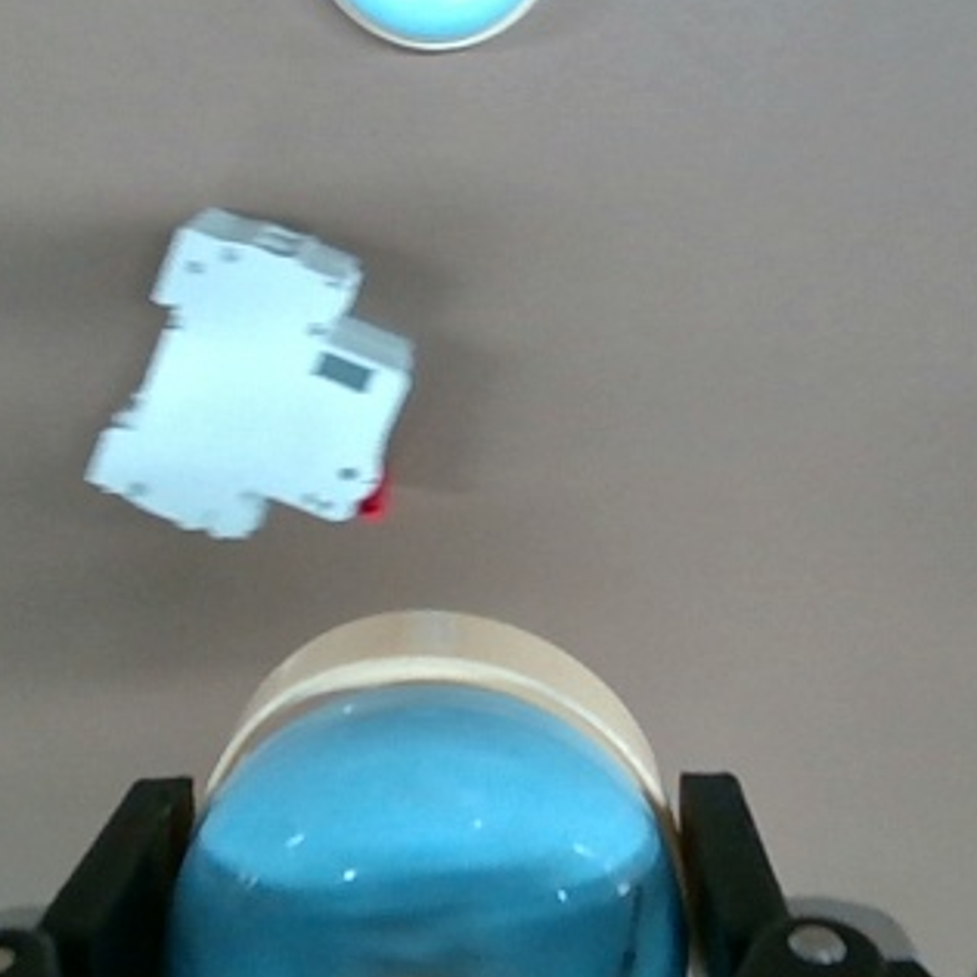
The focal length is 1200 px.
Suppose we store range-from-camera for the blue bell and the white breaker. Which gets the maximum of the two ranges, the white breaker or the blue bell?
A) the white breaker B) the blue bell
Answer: A
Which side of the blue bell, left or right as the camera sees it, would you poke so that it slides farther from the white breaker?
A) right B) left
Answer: B
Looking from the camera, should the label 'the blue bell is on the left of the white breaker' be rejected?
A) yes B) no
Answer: A
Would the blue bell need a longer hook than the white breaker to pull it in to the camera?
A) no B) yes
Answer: A
